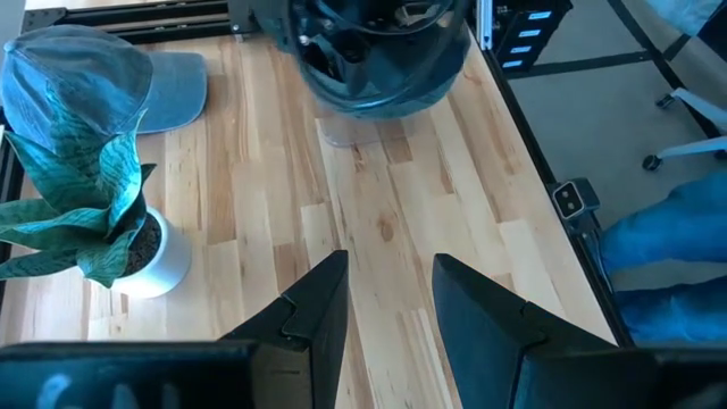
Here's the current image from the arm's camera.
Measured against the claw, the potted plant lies left.
